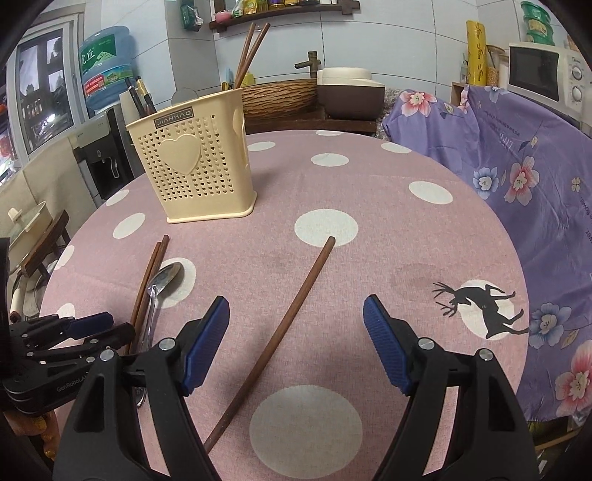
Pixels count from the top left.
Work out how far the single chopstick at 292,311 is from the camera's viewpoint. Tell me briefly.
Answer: Roughly 17.5 centimeters from the viewpoint.
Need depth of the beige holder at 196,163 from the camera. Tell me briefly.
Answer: Its depth is about 23.3 centimeters.
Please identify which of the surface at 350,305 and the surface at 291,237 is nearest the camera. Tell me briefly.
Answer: It looks like the surface at 350,305 is nearer.
